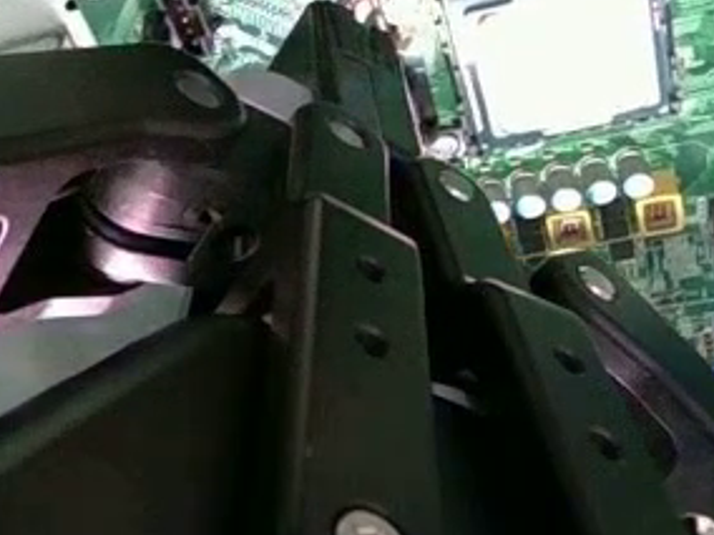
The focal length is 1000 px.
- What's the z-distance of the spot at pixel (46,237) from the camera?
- 4.2 in
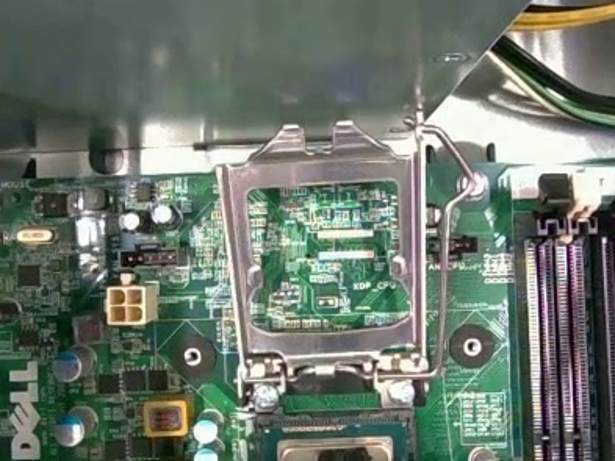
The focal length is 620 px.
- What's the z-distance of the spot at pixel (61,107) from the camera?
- 5.0 in
